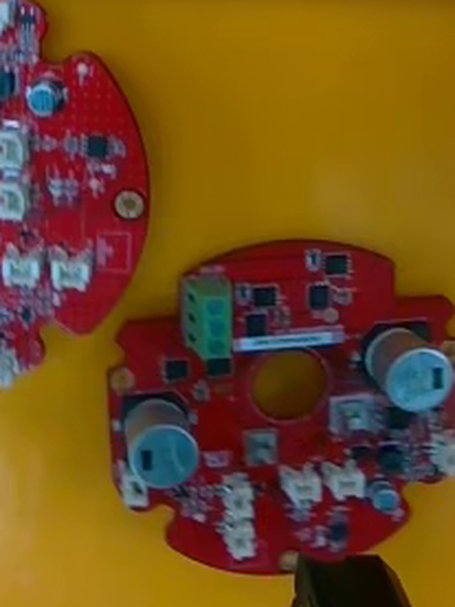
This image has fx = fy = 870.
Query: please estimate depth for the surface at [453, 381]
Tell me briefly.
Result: From the lens, the surface at [453, 381] is about 9.3 in away.
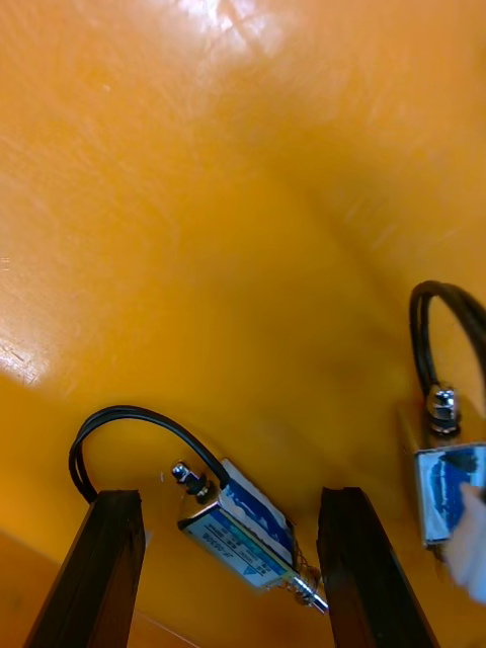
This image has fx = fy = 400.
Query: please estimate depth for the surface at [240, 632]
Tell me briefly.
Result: From the lens, the surface at [240, 632] is about 5.1 in away.
